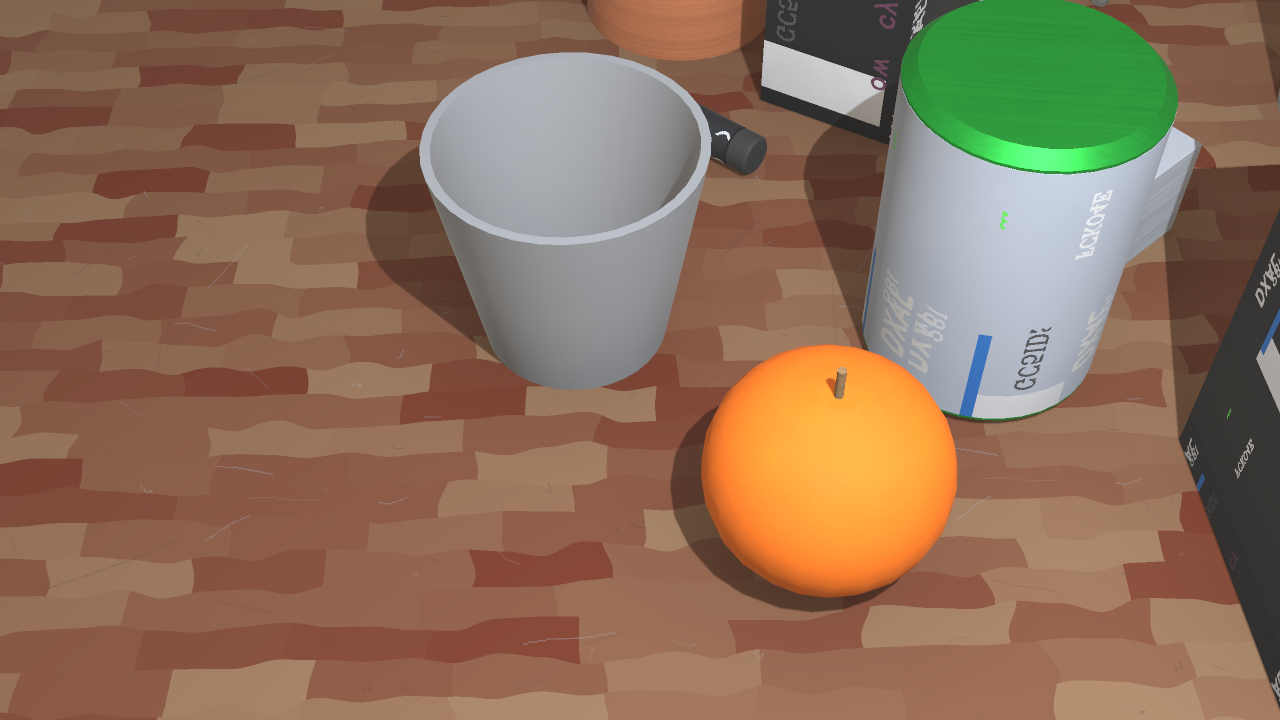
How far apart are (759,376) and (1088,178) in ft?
0.33

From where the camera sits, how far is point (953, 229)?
40.1 cm

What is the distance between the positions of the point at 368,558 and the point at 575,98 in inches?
6.15

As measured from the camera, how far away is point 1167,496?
1.434ft

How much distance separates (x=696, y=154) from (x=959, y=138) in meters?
0.09

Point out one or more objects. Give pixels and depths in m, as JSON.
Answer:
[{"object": "cup", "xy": [569, 180], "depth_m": 0.481}]

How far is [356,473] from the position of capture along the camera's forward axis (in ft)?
1.46

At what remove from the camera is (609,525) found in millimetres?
432

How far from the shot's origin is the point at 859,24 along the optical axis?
1.675 ft

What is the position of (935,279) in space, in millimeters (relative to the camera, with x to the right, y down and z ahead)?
(84, -23, 418)

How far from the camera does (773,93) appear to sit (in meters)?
0.55

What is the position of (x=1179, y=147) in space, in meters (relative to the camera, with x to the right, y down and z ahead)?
(0.177, -0.070, 0.480)

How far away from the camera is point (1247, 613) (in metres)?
0.41

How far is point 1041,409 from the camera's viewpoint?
0.45 meters

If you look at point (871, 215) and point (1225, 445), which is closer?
point (1225, 445)

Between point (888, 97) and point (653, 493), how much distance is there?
0.18m

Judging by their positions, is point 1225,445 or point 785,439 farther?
point 1225,445

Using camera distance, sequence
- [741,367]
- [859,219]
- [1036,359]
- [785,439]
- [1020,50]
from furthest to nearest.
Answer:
[859,219], [741,367], [1036,359], [1020,50], [785,439]
